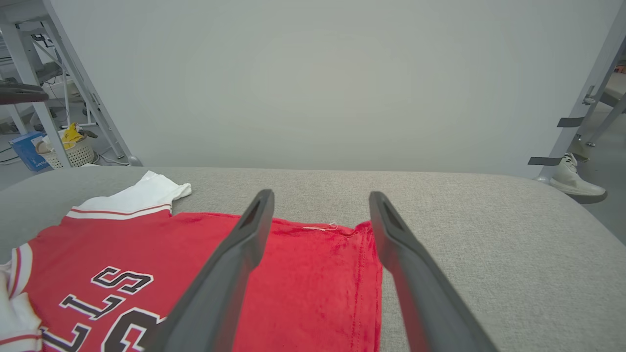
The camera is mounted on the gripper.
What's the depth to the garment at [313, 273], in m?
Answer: 0.239
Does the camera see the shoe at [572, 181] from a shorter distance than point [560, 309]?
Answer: nope
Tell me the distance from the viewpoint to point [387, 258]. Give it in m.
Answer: 0.085
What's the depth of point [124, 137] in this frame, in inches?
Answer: 30.7
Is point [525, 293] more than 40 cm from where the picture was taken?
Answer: nope
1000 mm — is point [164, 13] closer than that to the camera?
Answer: yep
